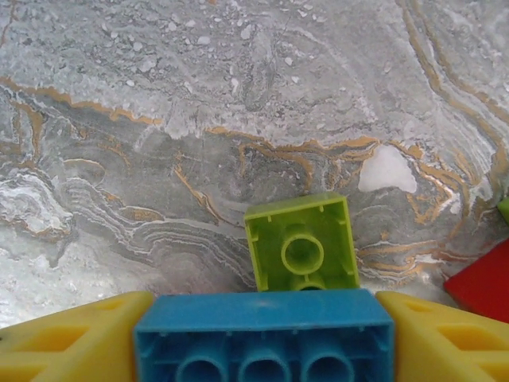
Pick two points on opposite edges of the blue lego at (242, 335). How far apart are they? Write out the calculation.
True size ≈ 6.4 cm
Opposite edges: (134, 335), (393, 335)
Apparent size = 393 - 134 = 259 px
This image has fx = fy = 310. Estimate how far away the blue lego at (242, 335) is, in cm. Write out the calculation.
Distance = focal length · true size / apparent size = 310 · 6.4 / 259 = 7.7 cm
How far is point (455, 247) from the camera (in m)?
0.117
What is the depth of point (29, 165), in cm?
12.0
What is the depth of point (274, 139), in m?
0.115
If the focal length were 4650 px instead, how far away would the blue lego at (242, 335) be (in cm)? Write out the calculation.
Distance = focal length · true size / apparent size = 4650 · 6.4 / 259 = 114.9 cm
